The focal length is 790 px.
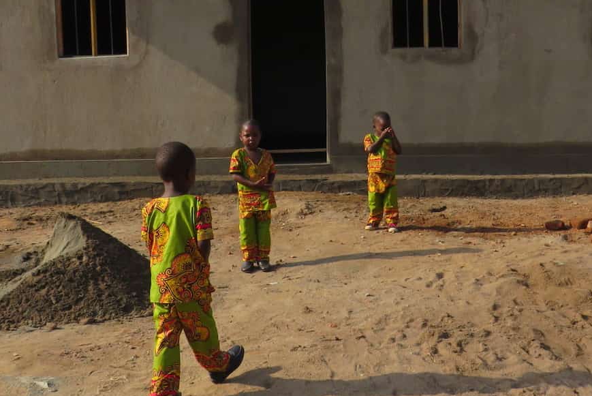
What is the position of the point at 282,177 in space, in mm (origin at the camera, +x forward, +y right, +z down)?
(9202, -155, -240)

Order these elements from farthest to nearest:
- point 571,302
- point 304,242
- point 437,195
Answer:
point 437,195 → point 304,242 → point 571,302

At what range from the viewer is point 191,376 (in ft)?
13.9

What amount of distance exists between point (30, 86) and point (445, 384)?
6.99m

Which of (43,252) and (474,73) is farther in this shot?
(474,73)

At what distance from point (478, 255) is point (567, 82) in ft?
12.6

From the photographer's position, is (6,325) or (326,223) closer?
(6,325)

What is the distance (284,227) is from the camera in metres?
7.82

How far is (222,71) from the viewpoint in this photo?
9.25 m

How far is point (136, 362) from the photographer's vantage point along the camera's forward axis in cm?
451

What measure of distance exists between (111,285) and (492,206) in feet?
15.2

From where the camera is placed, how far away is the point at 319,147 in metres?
13.0

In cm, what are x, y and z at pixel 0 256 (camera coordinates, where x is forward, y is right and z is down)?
(710, -259, 51)

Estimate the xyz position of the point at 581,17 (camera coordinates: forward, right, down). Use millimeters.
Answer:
(9006, 3319, -2096)

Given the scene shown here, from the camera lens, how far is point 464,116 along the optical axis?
9195 mm

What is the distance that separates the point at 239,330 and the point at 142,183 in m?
4.69

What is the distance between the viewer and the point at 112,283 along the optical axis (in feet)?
18.1

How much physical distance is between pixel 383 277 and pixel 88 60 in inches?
203

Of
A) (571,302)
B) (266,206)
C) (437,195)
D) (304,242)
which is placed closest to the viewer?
(571,302)

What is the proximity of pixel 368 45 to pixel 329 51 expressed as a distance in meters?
0.47

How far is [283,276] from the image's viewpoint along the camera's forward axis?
605cm

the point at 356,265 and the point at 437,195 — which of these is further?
the point at 437,195

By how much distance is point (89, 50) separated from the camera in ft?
31.1
